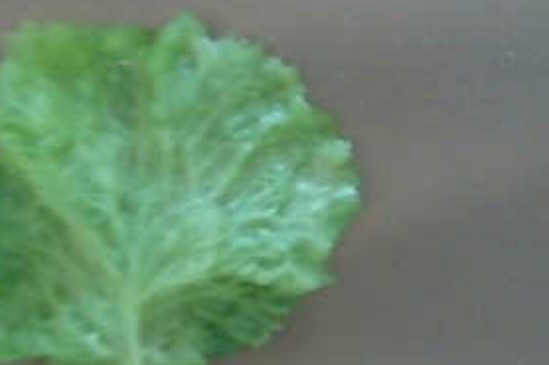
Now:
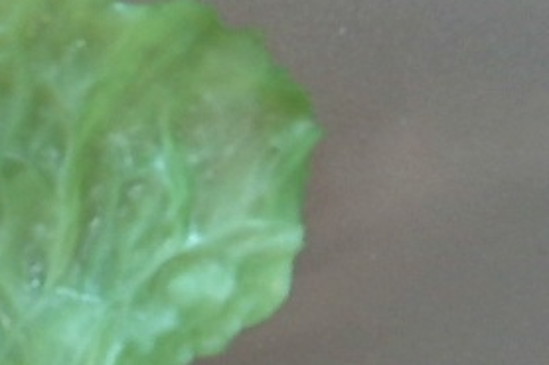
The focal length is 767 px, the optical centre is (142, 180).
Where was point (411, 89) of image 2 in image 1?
[380, 100]
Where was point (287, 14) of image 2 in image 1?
[299, 55]
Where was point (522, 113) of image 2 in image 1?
[454, 114]
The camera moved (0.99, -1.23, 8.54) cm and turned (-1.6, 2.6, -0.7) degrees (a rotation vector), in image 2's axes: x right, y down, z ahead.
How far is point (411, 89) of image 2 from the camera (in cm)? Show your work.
Match in image 1: (380, 100)
Lens distortion: small
With the camera's turn undone = (380, 100) rotated by (1.6, -2.6, 0.7) degrees = (344, 82)
Shift in x = 344 - 411 = -67 px
Pixels from centre = 344 - 142 = 202 px
Depth = (focal length * move right - pixels from centre * move ahead) / shift = (767 * 0.99 - 202 * 8.54) / (-67) = (759.33 - 1725.08) / (-67) = -965.75 / (-67) = 14.4 cm
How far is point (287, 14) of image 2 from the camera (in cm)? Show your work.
Match in image 1: (299, 55)
Lens distortion: small
With the camera's turn undone = (299, 55) rotated by (1.6, -2.6, 0.7) degrees = (265, 36)
Shift in x = 265 - 287 = -22 px
Pixels from centre = 265 - 142 = 123 px
Depth = (focal length * move right - pixels from centre * move ahead) / shift = (767 * 0.99 - 123 * 8.54) / (-22) = (759.33 - 1050.42) / (-22) = -291.09 / (-22) = 13.2 cm
